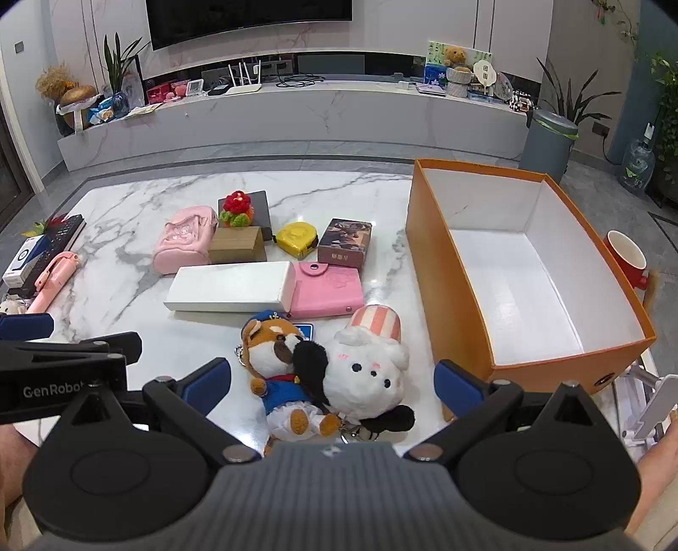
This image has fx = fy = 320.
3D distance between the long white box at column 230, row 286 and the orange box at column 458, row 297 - 234 millimetres
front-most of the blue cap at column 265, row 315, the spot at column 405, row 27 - the blue cap at column 265, row 315
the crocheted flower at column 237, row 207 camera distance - 370 millimetres
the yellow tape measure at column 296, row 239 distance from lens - 418 millimetres
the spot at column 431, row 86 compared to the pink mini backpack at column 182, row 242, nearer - the pink mini backpack at column 182, row 242
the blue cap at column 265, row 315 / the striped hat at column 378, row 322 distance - 107 millimetres
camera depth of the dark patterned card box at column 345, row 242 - 382 millimetres
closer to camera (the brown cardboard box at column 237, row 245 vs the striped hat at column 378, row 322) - the striped hat
